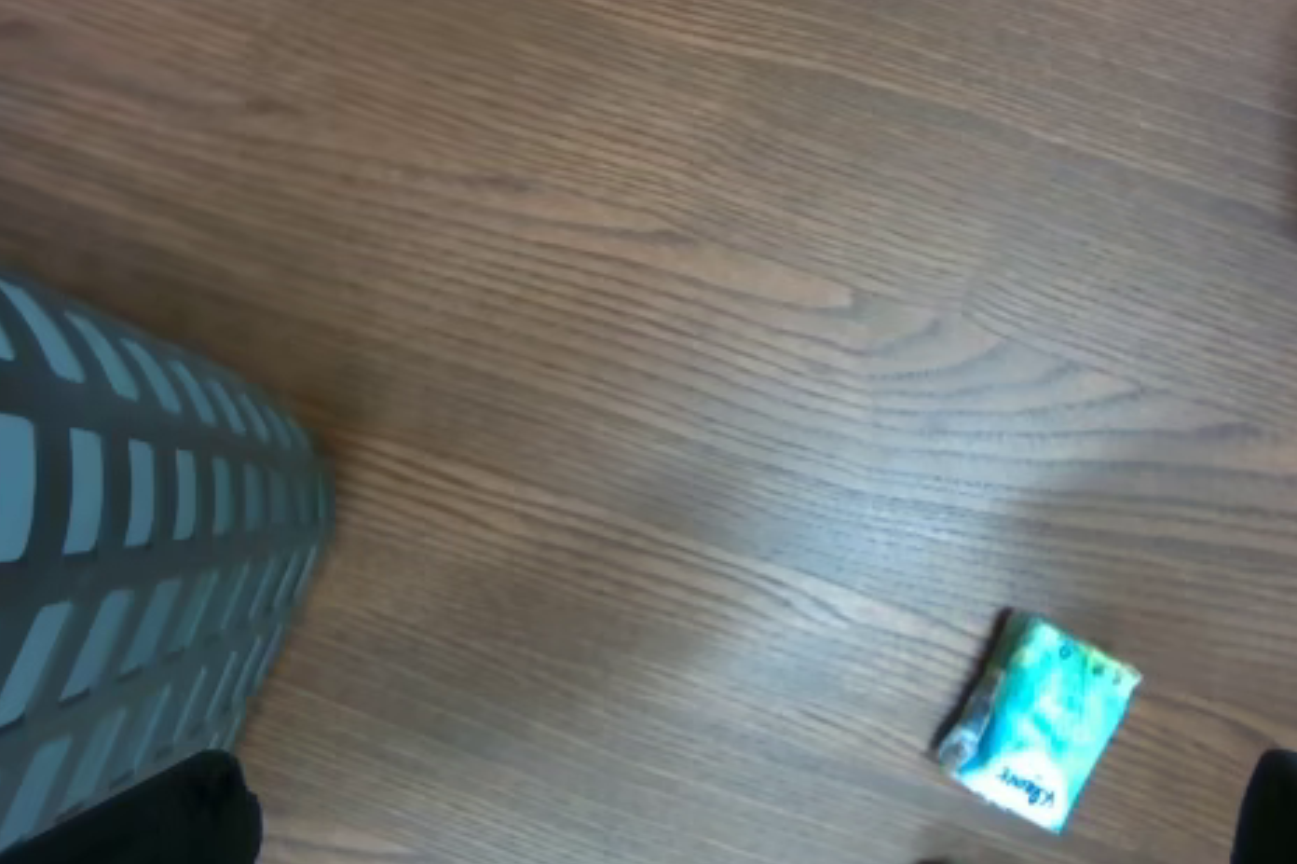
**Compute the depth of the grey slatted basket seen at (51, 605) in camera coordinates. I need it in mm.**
About 177 mm from the camera.

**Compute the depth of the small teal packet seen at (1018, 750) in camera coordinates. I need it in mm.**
About 355 mm from the camera.

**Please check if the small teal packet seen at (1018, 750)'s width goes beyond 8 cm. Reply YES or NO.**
NO.

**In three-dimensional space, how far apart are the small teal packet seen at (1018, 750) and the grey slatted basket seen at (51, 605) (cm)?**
About 31.9 cm.

